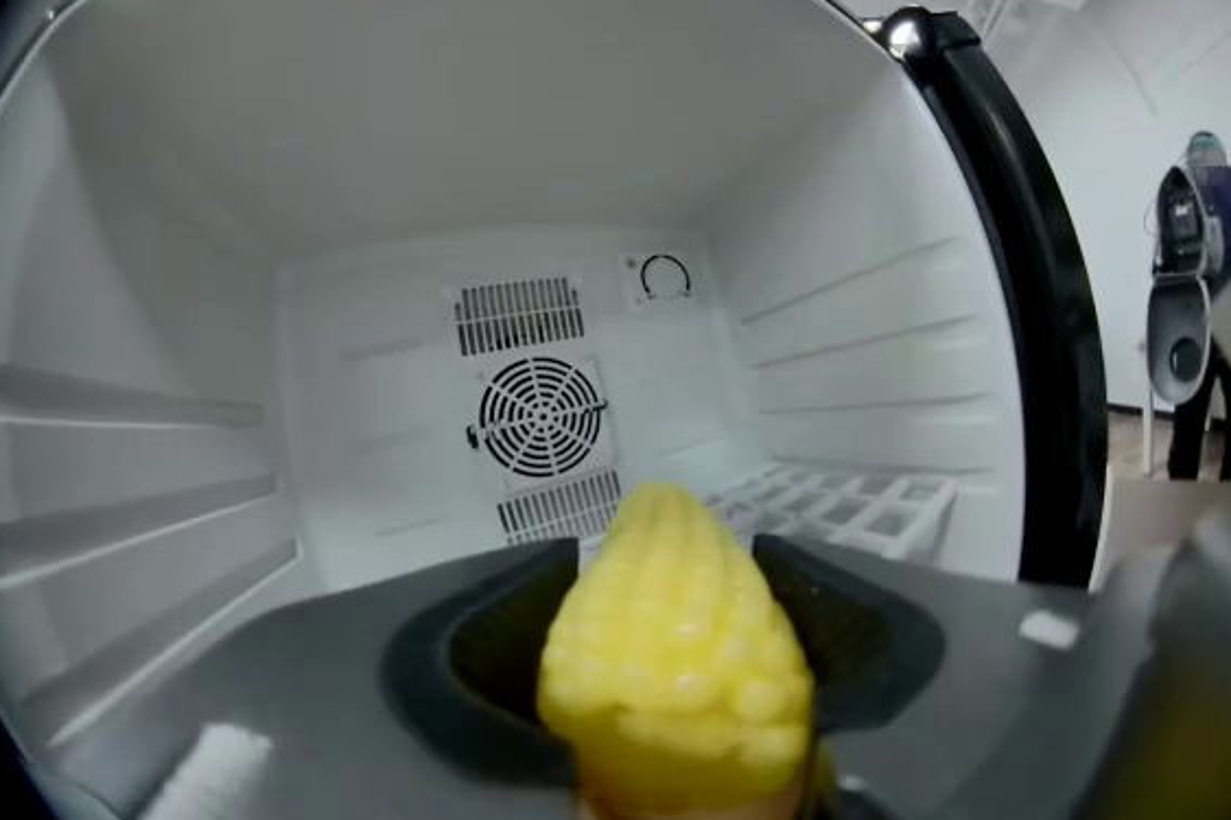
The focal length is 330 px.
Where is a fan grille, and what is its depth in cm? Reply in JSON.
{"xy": [538, 414], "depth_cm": 22.1}
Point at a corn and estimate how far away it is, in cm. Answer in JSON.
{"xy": [670, 661], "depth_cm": 6.7}
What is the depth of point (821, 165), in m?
0.181
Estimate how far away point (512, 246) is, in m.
0.227
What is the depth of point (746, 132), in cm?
17.5
